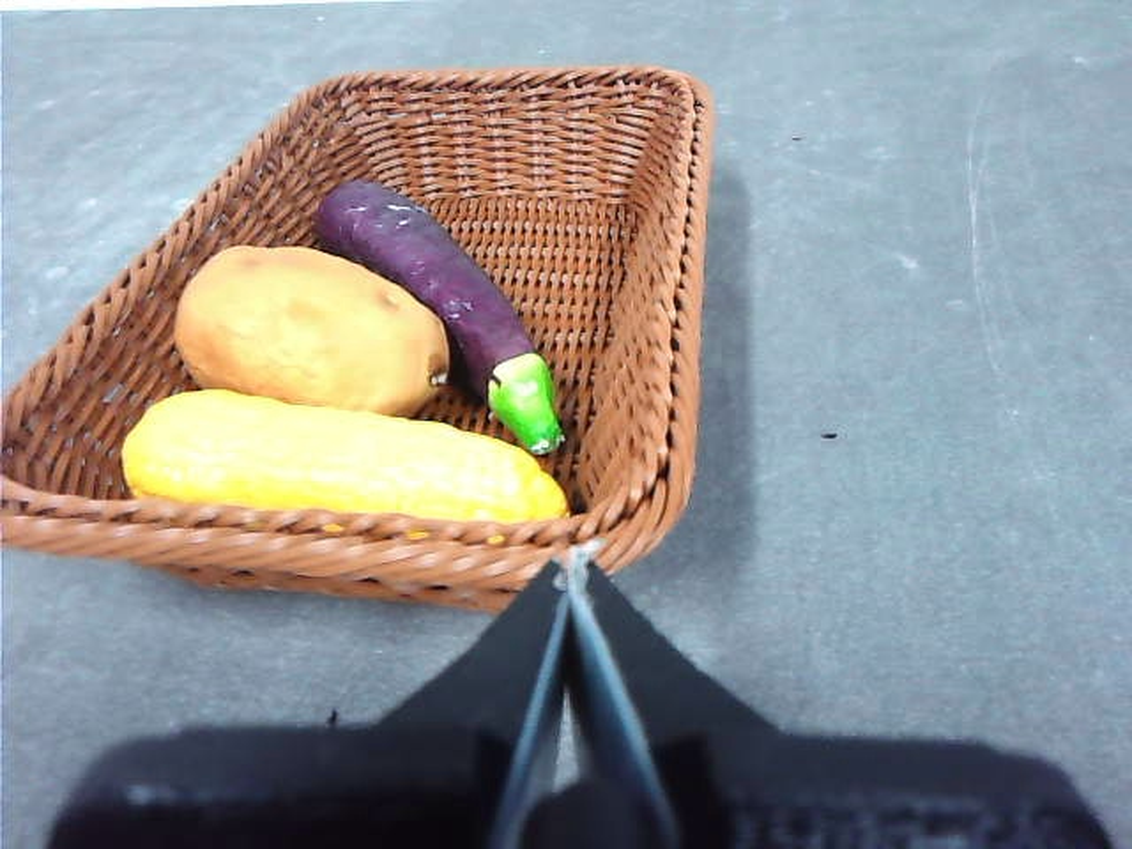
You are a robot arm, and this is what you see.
the corn cob near x=338, y=462 distance to camera (cm) = 22
true length of the potato near x=305, y=331 (cm) = 9
nearer the camera, the eggplant near x=435, y=282 or the basket near x=681, y=352 = basket
sensor-to-potato near x=305, y=331 distance (cm) = 24
